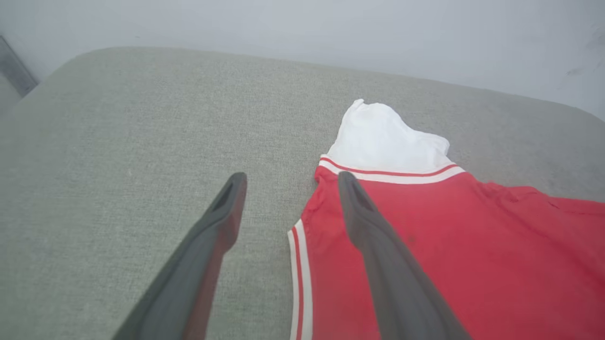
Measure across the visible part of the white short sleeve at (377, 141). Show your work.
Real size ≈ 12.1 cm
Edges: (341, 124), (435, 170)
Size in pixels = √((435 - 341)² + (170 - 124)²) = 105 px
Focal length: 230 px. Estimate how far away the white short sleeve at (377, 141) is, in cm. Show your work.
Distance from the camera = focal length × real size / size in pixels = 230 × 12.1 / 105 = 26.5 cm
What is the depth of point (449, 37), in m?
0.521
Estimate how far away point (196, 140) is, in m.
0.253
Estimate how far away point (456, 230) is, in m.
0.222
